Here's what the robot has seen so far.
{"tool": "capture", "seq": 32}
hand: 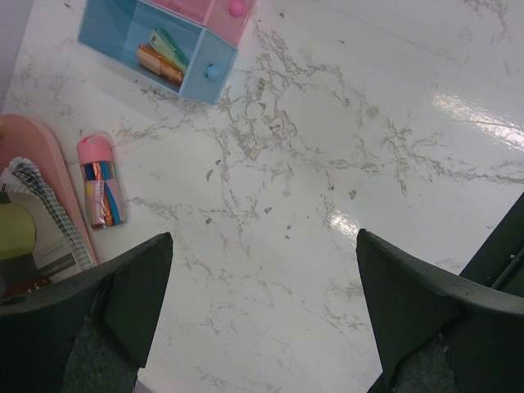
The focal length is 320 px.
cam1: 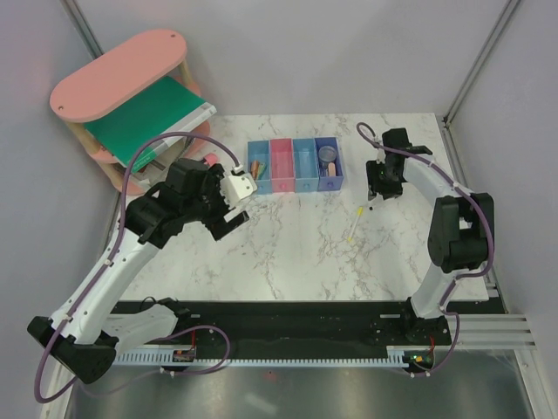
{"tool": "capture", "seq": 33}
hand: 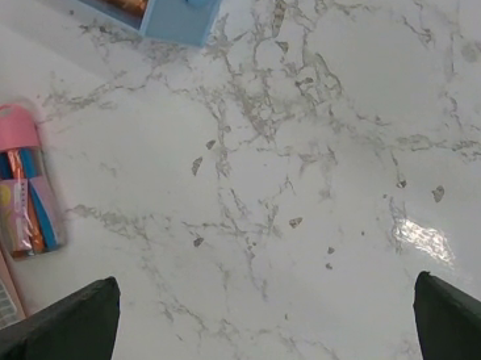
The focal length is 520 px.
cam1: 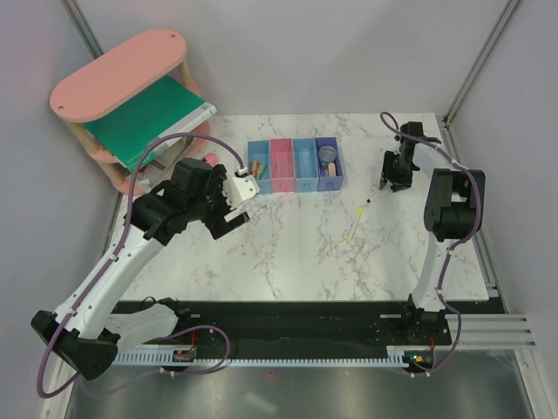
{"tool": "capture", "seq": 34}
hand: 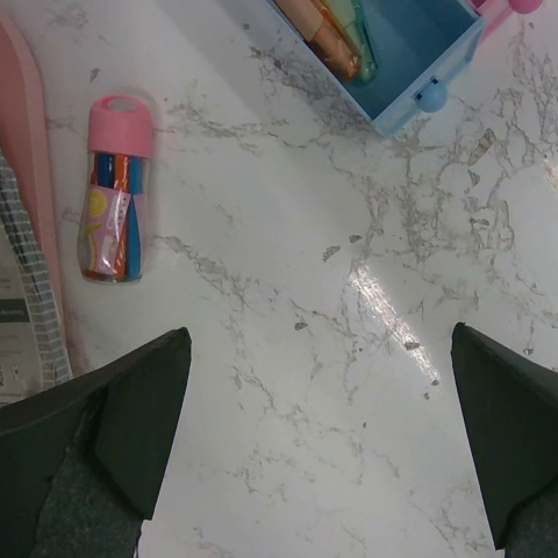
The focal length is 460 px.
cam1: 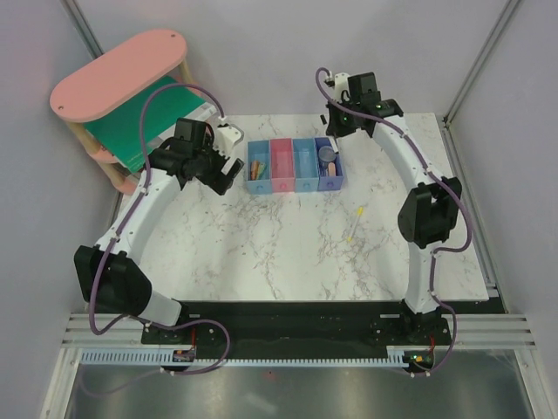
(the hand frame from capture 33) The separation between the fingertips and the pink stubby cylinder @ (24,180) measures 14.0 inches.
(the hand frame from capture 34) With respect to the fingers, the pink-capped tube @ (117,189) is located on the left.
